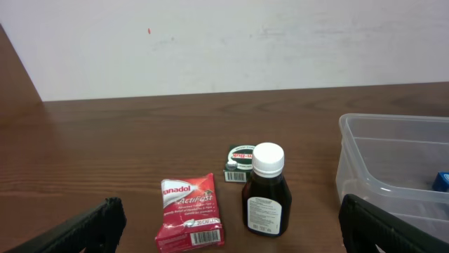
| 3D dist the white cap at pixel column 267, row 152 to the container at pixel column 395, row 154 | 21.8 cm |
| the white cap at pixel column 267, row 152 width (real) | 2.9 cm |
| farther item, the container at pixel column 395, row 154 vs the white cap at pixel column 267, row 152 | The container |
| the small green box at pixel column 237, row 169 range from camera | 32.5 cm |
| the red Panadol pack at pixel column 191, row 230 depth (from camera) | 23.7 cm |
